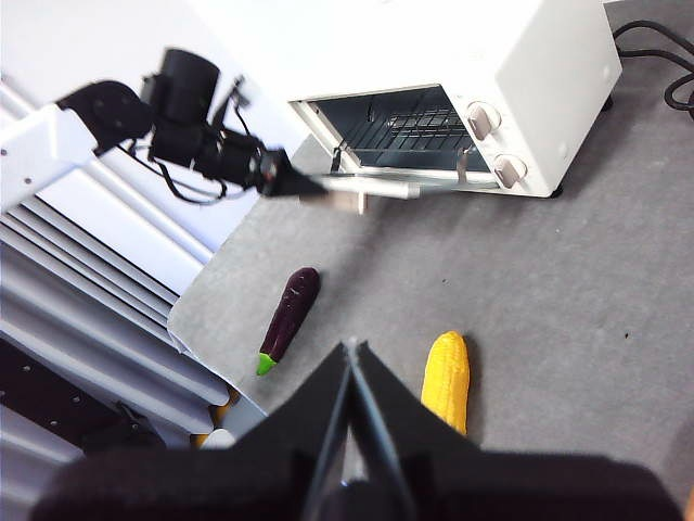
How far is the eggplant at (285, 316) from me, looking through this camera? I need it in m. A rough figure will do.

Somewhere near 0.68 meters.

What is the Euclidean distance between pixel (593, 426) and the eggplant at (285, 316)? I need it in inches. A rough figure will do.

They're about 16 inches apart.

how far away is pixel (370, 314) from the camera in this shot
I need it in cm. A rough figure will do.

It's 64 centimeters away.

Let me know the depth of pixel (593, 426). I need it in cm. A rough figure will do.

It's about 42 centimeters away.

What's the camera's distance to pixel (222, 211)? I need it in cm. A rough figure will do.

The camera is 164 centimeters from pixel (222, 211).

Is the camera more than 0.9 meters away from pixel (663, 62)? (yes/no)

No

